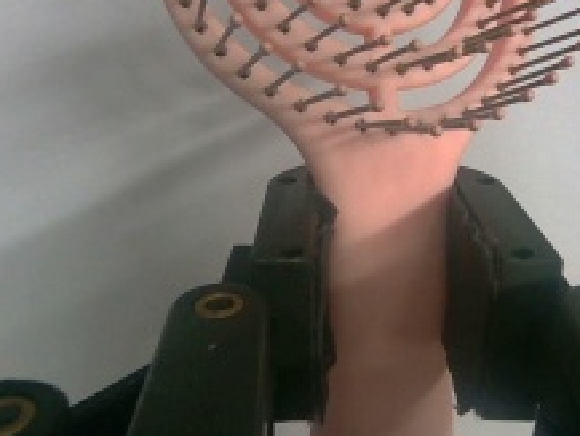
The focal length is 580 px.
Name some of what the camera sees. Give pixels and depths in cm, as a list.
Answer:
- brush [383, 76]: 8.4 cm

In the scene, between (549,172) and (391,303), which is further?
(549,172)

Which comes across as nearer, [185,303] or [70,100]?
[185,303]

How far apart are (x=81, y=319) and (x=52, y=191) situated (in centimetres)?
3.4

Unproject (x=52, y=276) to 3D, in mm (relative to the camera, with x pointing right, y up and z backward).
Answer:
(-59, -15, -149)

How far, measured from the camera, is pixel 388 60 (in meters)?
0.084

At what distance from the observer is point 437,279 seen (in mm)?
94

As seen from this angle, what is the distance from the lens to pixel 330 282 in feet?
0.299

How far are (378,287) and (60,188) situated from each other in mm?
98

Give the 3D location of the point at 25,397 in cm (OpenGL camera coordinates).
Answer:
(-2.7, -1.9, -6.3)

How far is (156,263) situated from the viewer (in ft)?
0.508

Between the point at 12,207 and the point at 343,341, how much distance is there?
0.101 metres

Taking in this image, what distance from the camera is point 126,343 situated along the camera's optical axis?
150 millimetres

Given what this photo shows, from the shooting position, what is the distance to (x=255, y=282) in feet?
0.250

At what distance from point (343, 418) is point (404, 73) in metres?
0.052

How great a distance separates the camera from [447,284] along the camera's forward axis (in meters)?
0.094

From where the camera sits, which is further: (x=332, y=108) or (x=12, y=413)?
(x=332, y=108)

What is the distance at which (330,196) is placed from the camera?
8.9 centimetres
